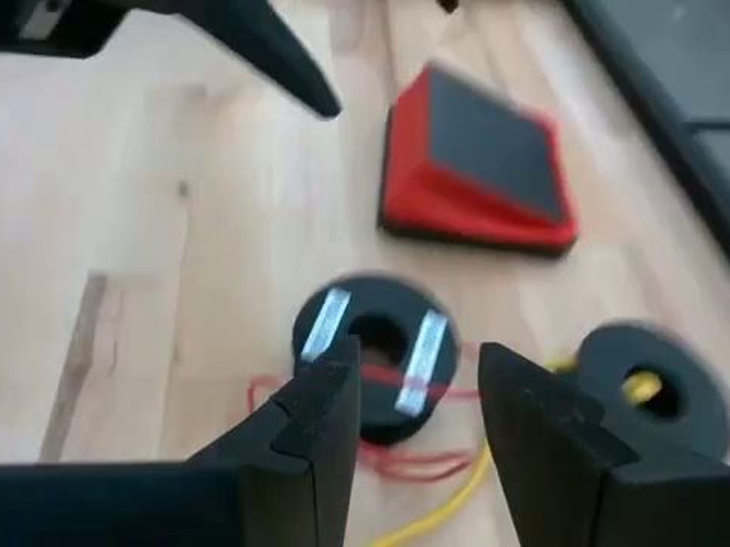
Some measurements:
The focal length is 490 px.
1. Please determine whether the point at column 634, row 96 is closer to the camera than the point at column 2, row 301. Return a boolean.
false
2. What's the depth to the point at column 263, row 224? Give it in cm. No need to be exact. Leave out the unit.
27
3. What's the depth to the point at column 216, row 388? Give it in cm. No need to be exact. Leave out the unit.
22
